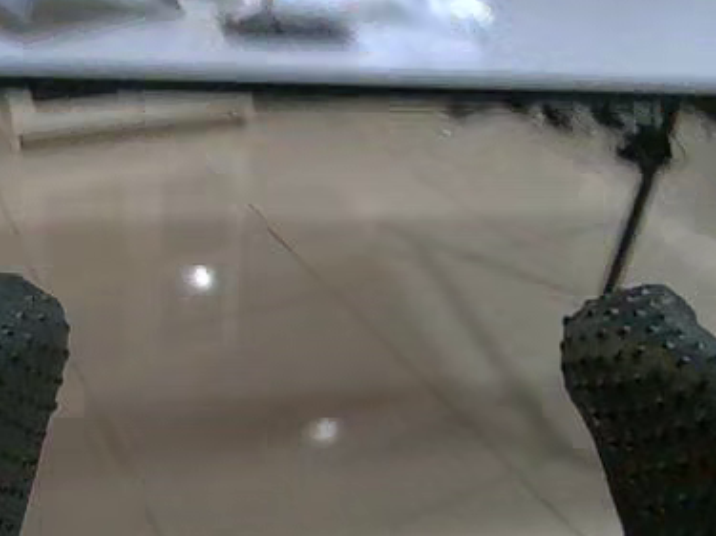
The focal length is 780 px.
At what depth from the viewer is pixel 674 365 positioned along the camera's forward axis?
0.089 metres

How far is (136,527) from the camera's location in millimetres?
979

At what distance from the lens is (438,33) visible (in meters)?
0.710

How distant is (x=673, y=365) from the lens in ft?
0.292

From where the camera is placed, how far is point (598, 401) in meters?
0.100

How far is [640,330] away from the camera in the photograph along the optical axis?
0.097 meters

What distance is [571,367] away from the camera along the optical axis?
108mm

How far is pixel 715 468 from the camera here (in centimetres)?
7.8

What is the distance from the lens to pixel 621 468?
93mm
